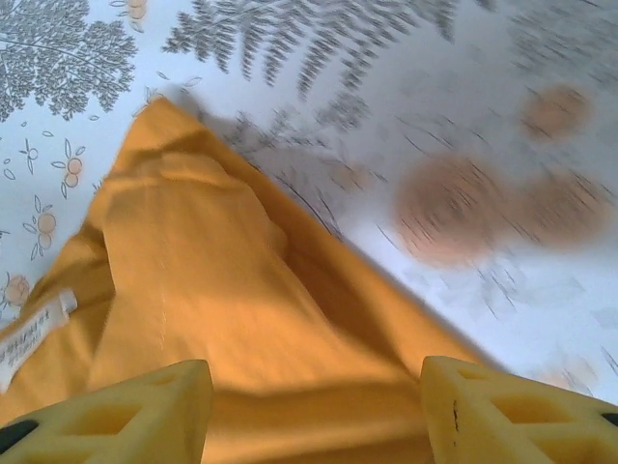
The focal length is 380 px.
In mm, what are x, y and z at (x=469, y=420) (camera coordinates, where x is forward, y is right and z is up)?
(68, 29, -34)

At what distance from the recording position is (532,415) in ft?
0.235

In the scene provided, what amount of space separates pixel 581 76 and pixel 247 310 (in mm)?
156

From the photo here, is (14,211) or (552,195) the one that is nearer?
(552,195)

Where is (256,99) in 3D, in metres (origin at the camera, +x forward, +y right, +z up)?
(0.180, -0.027, 0.063)

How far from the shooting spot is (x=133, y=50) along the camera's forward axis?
7.86 inches

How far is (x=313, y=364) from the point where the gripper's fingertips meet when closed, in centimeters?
4.8

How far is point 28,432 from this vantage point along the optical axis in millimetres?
61

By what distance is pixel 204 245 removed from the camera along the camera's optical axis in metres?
0.140

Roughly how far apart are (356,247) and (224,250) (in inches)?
2.29

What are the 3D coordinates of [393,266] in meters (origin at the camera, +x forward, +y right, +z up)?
(0.161, 0.035, -0.015)

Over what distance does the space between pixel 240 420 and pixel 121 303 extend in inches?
2.43

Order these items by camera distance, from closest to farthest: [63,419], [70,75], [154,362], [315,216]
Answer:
1. [63,419]
2. [154,362]
3. [315,216]
4. [70,75]

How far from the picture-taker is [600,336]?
0.462ft

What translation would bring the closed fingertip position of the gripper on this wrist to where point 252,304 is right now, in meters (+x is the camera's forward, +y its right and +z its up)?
(0.043, -0.023, 0.009)

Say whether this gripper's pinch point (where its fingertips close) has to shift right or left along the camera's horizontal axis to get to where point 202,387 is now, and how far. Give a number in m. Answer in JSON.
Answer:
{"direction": "left", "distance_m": 0.027}

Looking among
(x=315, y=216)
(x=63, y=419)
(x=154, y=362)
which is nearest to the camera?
(x=63, y=419)

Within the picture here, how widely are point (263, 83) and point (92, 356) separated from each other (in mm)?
139

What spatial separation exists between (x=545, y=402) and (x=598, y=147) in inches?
4.64

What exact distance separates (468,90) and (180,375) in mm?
150

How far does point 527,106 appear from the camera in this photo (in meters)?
0.150

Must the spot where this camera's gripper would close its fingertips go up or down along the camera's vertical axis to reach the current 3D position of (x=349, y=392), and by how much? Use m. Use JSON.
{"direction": "down", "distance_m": 0.026}

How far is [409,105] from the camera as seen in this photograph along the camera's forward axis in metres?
0.162

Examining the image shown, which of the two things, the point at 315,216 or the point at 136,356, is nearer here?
the point at 136,356

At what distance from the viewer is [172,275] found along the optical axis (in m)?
0.138

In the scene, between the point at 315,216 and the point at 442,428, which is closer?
the point at 442,428

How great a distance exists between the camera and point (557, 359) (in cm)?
14.4
